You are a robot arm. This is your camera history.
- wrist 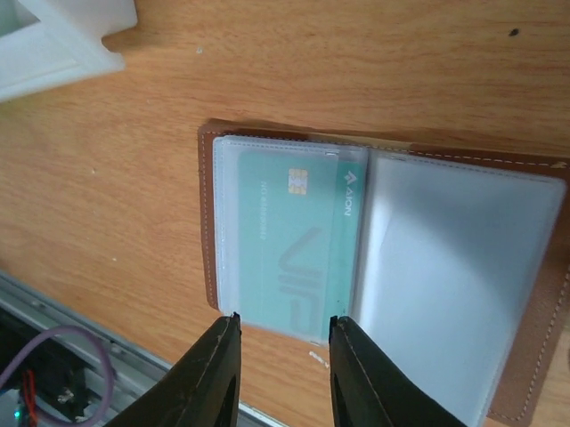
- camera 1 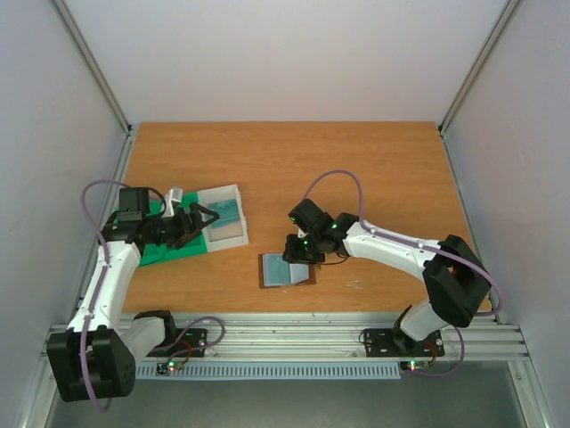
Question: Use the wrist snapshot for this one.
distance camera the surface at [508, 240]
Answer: 4.2 inches

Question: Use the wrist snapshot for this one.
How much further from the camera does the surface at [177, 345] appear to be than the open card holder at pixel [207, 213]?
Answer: 2.0 inches

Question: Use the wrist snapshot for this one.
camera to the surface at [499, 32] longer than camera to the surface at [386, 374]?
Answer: Yes

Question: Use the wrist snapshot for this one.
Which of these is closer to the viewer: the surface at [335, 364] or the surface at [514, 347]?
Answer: The surface at [335, 364]

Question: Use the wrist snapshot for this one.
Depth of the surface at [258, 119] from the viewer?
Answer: 6.3 inches

